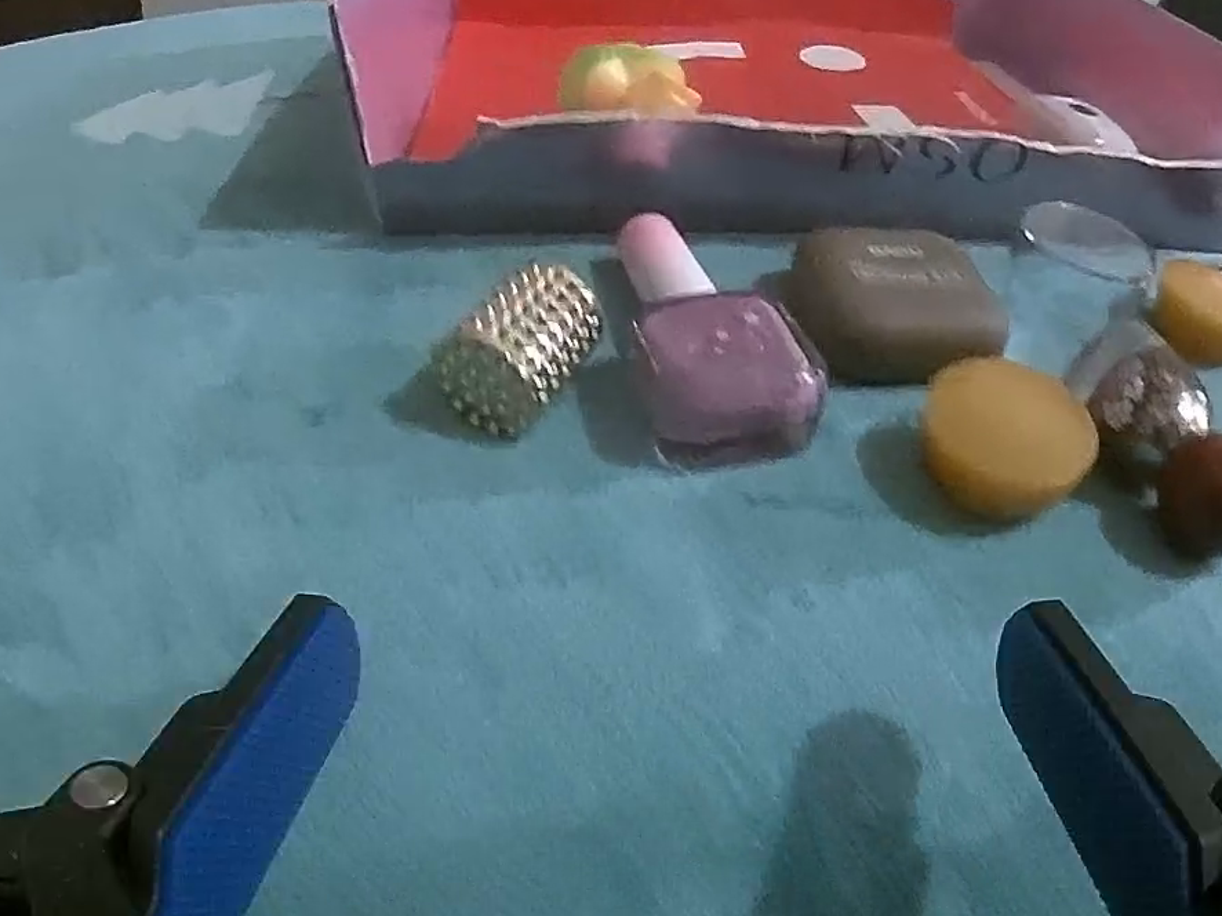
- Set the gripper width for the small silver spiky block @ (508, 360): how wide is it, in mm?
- Approx. 23 mm.
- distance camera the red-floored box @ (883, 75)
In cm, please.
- Approx. 37.2 cm.
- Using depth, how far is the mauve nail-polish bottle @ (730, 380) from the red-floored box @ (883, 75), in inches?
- Approx. 10.4 in.
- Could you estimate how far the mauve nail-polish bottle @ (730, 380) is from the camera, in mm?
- Approx. 166 mm.
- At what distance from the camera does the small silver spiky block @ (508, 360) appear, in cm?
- Approx. 16.0 cm.
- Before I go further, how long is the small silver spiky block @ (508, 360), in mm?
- Approx. 38 mm.
